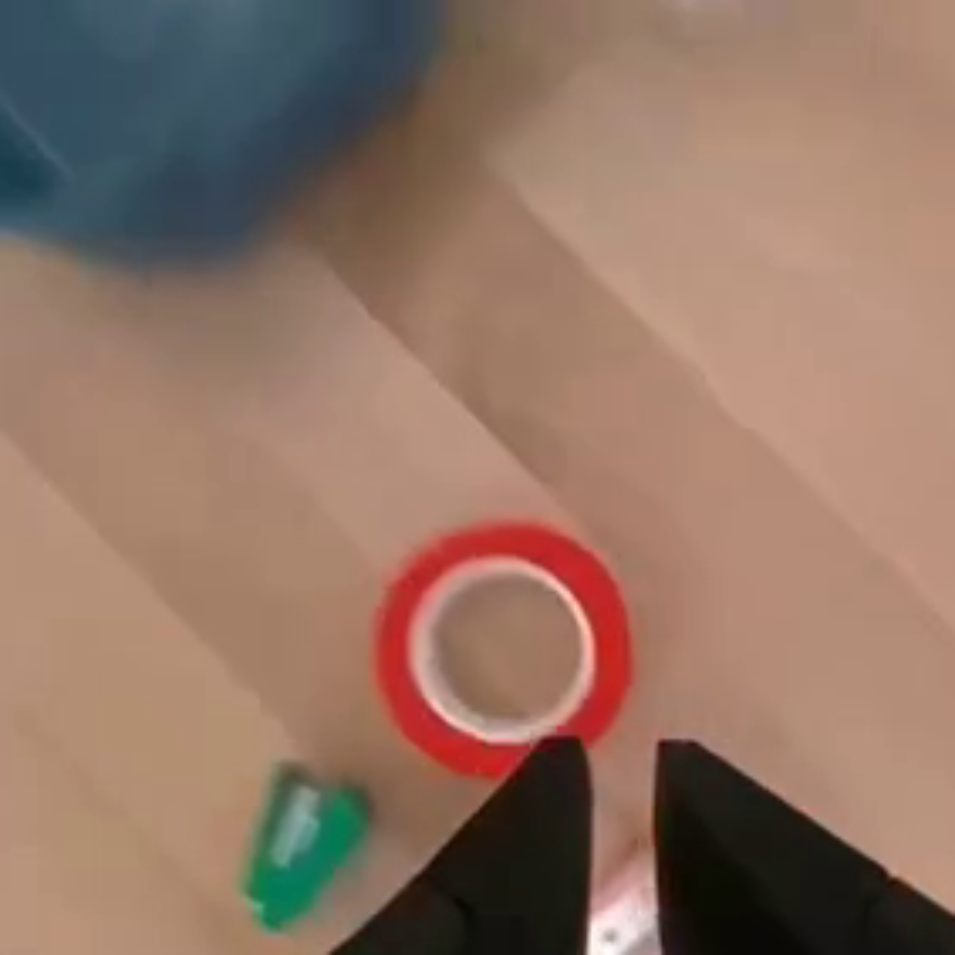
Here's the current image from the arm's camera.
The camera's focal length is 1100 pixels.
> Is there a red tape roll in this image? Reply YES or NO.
YES
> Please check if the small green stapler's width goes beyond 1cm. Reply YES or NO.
YES
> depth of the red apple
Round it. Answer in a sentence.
I don't see any red apple in this image.
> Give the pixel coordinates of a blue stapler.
No blue stapler in view, so I can't say.
